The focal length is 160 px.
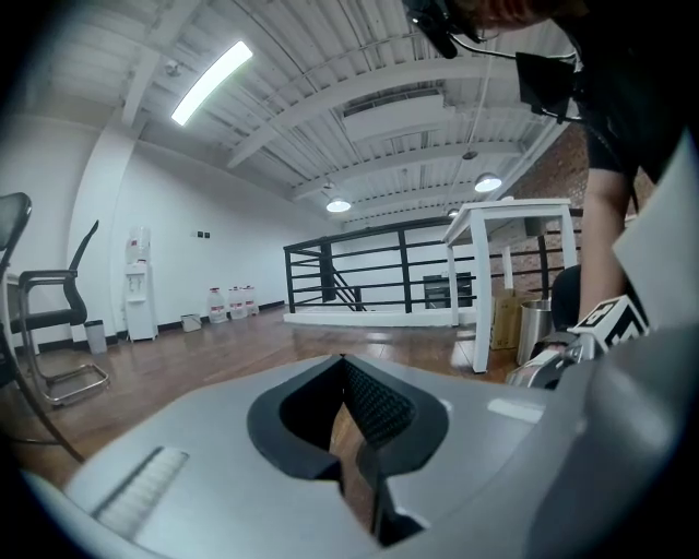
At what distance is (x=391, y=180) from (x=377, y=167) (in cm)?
124.5

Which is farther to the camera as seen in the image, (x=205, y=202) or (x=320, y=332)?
(x=205, y=202)

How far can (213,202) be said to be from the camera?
212.1 centimetres

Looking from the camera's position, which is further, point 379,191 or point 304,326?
point 379,191

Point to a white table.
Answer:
(513, 219)

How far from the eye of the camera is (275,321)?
197.5cm

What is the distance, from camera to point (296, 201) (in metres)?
4.140

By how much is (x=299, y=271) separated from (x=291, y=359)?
10.014 ft

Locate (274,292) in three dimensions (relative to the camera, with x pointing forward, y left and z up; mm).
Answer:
(3363, 1522, -327)

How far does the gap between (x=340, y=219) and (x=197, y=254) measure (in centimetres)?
538.6

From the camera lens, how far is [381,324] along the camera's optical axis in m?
1.506

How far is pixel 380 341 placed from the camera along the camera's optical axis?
3.763 feet

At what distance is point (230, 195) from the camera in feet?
7.904

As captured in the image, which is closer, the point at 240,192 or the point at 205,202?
the point at 205,202

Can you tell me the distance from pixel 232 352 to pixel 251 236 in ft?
8.139

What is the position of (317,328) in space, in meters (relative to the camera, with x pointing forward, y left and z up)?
(1.626, 0.291, -0.524)

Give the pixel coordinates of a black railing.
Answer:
[371, 274]

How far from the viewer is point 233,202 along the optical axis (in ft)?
8.082

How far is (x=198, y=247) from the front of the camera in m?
1.939
